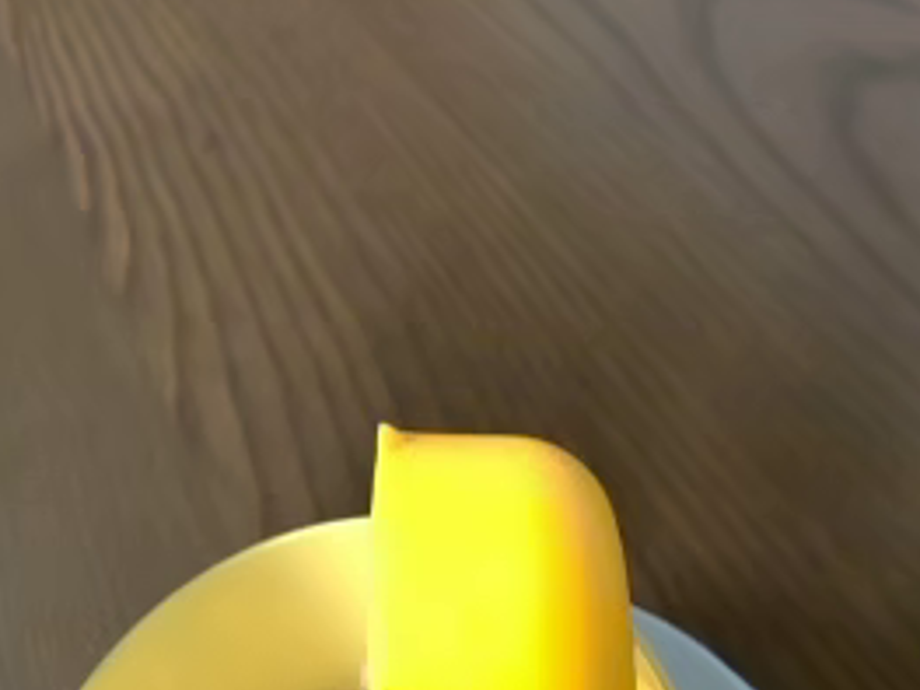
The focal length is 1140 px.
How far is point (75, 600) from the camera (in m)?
0.344
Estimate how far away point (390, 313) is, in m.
0.374
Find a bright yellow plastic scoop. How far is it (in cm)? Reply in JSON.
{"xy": [505, 604], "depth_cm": 12.7}
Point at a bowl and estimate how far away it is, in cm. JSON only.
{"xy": [246, 649], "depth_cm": 23.1}
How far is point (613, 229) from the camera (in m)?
0.364
